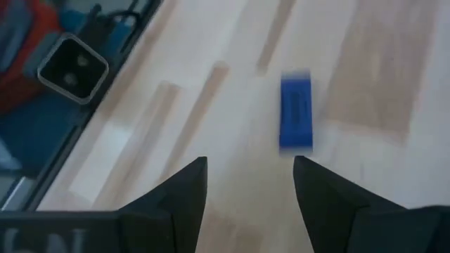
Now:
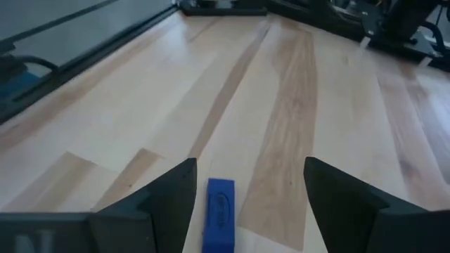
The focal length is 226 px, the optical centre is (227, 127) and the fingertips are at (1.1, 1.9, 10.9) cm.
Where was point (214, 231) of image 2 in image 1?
[289, 125]
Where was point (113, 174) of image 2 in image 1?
[195, 91]
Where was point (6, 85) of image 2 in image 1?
[108, 41]
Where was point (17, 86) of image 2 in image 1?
[118, 38]
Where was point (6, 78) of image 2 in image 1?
[106, 35]
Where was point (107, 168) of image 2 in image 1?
[190, 86]
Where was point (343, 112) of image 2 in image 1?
out of view
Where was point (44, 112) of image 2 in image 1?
[139, 55]
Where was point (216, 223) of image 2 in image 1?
[292, 117]
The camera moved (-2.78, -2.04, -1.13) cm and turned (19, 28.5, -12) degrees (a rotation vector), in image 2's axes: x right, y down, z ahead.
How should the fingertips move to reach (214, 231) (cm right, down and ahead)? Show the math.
Same point in image 1: (289, 125)
Lens distortion: small
With the camera's turn undone = (289, 125) rotated by (-19, -28.5, 12) degrees = (165, 205)
Disparity in x = 165 - 214 = -49 px
Pixels from centre = 165 - 227 = -62 px
Depth = (focal length * move right - pixels from centre * move ahead) / disparity = (226 * (-2.78) - (-62) * (-1.13)) / (-49) = (-628.28 - 70.06) / (-49) = -698.34 / (-49) = 14.3 cm
Right of the camera = (x - centre x) * depth / focal length = (214 - 227) * 14.3 / 226 = -0.8 cm
Down from the camera = (y - centre y) * depth / focal length = (231 - 127) * 14.3 / 226 = 6.6 cm
Offset = (right, down, depth) - fingertips = (-0.8, 6.6, 14.3) - (1.1, 1.9, 10.9) = (-1.9, 4.7, 3.4) cm
If I closed now, would that point be between the fingertips? no
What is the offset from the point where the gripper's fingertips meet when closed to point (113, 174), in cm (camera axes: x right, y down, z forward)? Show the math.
Same point in image 1: (195, 91)
Lens distortion: small
With the camera's turn undone = (195, 91) rotated by (-19, -28.5, 12) degrees = (62, 147)
Disparity in x = 62 - 113 = -51 px
Pixels from centre = 62 - 227 = -165 px
Depth = (focal length * move right - pixels from centre * move ahead) / disparity = (226 * (-2.78) - (-165) * (-1.13)) / (-51) = (-628.28 - 186.45) / (-51) = -814.73 / (-51) = 16.0 cm
Right of the camera = (x - centre x) * depth / focal length = (113 - 227) * 16.0 / 226 = -8.1 cm
Down from the camera = (y - centre y) * depth / focal length = (174 - 127) * 16.0 / 226 = 3.3 cm
Offset = (right, down, depth) - fingertips = (-8.1, 3.3, 16.0) - (1.1, 1.9, 10.9) = (-9.2, 1.4, 5.1) cm
If I closed now, would that point be between the fingertips? no
